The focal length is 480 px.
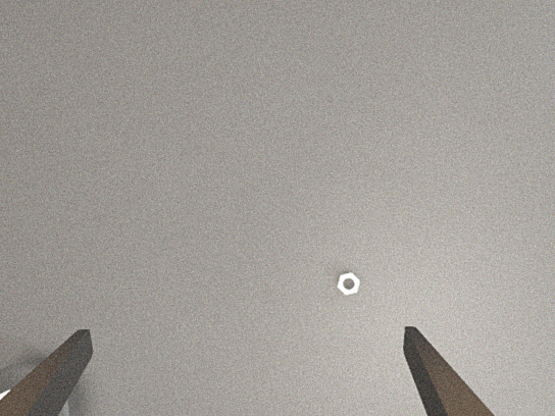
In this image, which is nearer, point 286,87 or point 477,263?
point 477,263

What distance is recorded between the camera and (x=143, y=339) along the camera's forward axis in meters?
0.440

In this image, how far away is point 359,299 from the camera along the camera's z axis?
41.0 centimetres

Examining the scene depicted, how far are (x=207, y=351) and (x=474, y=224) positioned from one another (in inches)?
10.05

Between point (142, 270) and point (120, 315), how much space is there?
0.047 metres

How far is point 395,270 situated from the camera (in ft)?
1.334

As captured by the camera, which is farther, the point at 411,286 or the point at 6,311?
the point at 6,311

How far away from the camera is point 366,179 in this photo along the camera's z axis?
413mm

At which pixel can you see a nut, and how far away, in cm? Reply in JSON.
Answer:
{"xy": [351, 290], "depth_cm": 40.3}

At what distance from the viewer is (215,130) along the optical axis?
43.6cm

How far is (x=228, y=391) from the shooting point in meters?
0.425

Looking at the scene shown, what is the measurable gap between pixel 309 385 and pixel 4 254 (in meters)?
0.316

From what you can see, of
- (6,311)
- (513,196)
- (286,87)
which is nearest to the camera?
(513,196)

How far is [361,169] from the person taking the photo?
41.4 centimetres

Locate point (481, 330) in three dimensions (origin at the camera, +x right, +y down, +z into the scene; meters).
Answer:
(0.167, 0.101, 0.394)

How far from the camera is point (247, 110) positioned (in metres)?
0.432

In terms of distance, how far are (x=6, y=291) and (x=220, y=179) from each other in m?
0.237

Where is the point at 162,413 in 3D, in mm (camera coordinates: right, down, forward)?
(-104, 187, 434)
